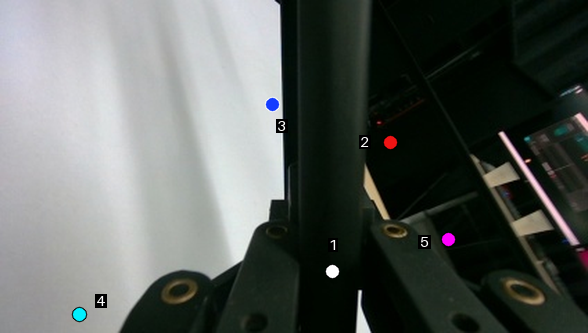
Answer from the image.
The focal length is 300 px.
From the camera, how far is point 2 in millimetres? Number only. 1935
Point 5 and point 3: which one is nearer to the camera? point 3
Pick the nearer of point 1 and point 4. point 1
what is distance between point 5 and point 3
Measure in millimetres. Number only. 1646
